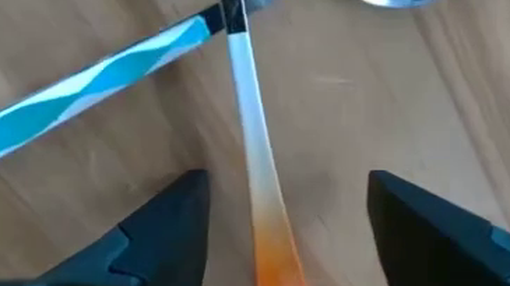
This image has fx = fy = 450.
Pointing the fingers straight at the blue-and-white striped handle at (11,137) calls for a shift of 5.8 centimeters to the left and 2.0 centimeters up.
